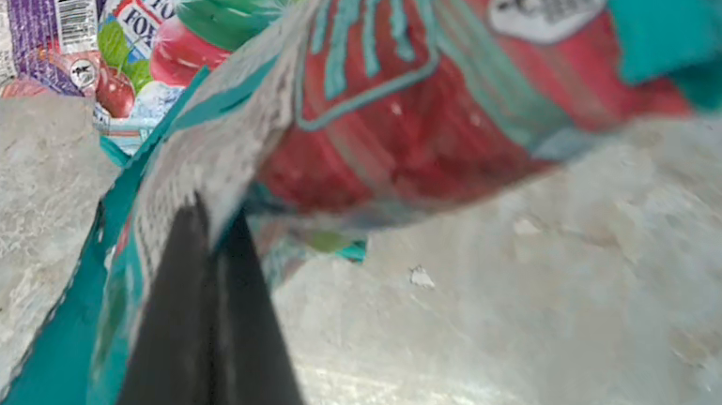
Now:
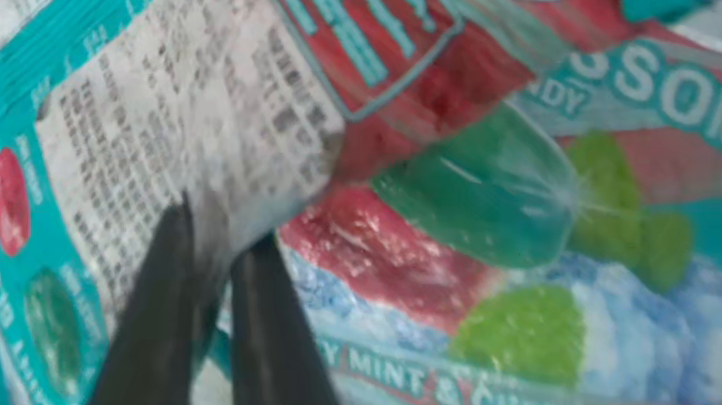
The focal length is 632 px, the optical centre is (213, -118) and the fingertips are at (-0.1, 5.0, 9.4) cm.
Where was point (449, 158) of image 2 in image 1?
[231, 7]
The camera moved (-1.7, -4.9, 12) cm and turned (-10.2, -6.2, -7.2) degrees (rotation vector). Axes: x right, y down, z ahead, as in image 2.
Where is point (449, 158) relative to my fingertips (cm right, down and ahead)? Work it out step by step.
Match in image 1: (231, 7)
Lens distortion: small
With the camera's turn undone = (231, 7) rotated by (10.2, 6.2, 7.2) degrees = (290, -101)
Shift in y = -101 - 158 = -259 px
Pixels from centre = -101 - (-118) = 17 px
Depth = (focal length * move down - pixels from centre * move ahead) / shift = (632 * (-4.9) - 17 * 12) / (-259) = (-3096.8 - 204) / (-259) = -3300.8 / (-259) = 12.7 cm
Right of the camera ~ 4.8 cm
Down from the camera ~ 5.2 cm
From the fingertips = (right, down, depth) - fingertips = (4.8, 5.2, 12.7) - (-0.1, 5.0, 9.4) = (4.9, 0.2, 3.3) cm
If I closed now, would that point be between the fingertips? no
